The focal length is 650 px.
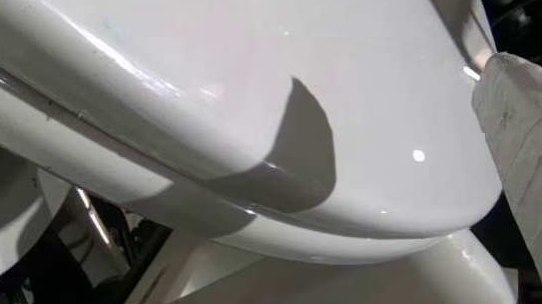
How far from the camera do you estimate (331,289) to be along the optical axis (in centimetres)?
30.1

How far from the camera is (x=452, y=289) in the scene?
0.937ft

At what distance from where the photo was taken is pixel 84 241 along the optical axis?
0.729 meters

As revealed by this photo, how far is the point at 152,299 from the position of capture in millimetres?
397

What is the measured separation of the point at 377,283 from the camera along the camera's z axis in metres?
0.293

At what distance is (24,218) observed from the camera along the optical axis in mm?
318
